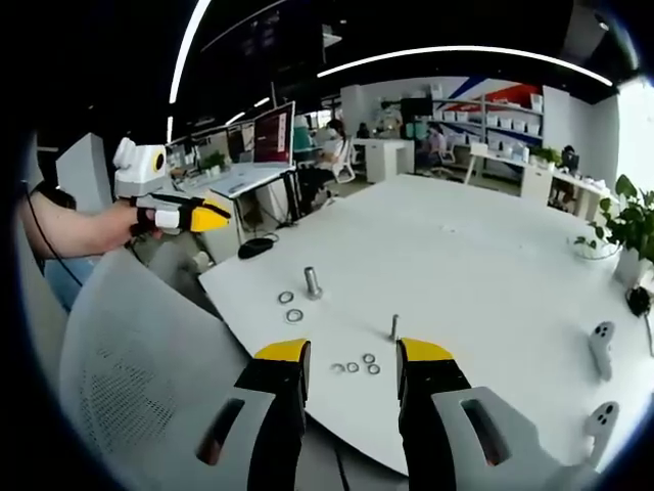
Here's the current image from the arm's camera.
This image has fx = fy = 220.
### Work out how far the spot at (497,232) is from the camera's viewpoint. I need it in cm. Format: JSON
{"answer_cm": 55.2}

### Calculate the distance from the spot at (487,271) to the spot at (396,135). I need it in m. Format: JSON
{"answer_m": 4.621}

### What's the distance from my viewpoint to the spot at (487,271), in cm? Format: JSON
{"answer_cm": 41.2}

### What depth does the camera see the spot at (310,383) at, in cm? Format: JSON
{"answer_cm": 25.8}

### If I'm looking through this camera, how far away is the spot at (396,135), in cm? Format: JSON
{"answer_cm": 422.3}

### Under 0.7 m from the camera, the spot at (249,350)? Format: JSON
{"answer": true}

